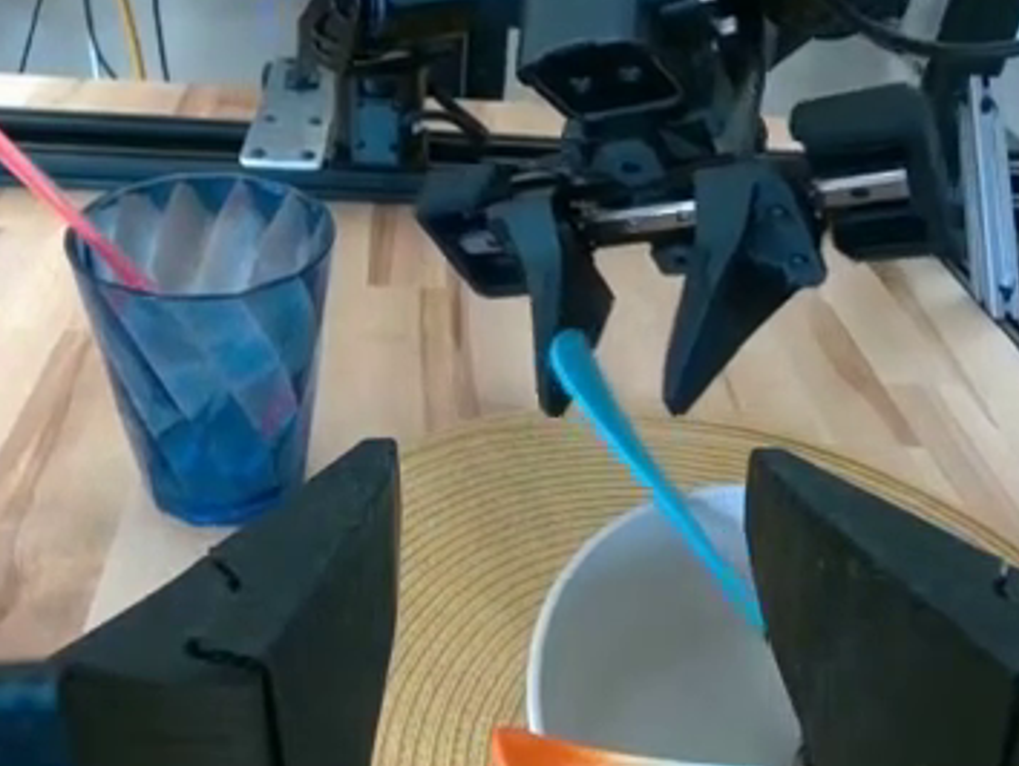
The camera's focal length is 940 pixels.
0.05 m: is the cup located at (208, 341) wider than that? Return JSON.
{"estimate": true}
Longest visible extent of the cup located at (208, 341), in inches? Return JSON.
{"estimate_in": 5}
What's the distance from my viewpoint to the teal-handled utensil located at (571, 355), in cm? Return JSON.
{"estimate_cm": 31}
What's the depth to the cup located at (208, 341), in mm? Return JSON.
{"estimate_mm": 302}
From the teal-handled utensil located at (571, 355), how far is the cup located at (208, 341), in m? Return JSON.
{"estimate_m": 0.12}
